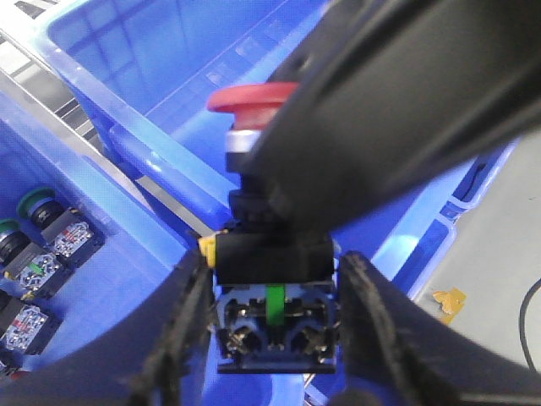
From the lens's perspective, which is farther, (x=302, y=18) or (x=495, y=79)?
(x=302, y=18)

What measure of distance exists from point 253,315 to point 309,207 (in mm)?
37

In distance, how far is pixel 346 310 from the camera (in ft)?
0.344

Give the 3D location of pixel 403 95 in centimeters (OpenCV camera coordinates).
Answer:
(2.3, -1.5, 7.2)

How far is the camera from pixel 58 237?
1.236ft

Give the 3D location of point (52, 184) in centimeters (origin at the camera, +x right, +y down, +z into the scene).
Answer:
(-20.6, 0.1, 39.4)

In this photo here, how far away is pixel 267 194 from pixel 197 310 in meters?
0.033

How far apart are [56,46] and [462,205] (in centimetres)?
72.8

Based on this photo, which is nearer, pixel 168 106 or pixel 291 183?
pixel 291 183

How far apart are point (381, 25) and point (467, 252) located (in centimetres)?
108.2

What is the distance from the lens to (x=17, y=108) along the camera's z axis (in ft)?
0.954

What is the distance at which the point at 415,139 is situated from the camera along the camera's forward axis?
72 millimetres

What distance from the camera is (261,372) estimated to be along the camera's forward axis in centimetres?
11.2

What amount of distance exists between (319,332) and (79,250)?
0.327 metres

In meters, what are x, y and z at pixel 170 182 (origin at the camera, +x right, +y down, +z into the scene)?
(-0.074, -0.001, 0.305)

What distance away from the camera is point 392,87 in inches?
2.86

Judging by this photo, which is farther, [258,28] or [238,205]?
[258,28]

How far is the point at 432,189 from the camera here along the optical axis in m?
0.294

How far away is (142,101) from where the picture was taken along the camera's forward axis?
1.500 ft

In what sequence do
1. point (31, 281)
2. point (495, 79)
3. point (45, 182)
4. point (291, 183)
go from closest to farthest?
point (495, 79) < point (291, 183) < point (31, 281) < point (45, 182)

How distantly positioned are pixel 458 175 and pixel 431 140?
0.254m

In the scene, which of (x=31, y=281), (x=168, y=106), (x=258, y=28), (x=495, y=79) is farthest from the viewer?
(x=258, y=28)

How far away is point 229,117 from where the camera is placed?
0.480 metres
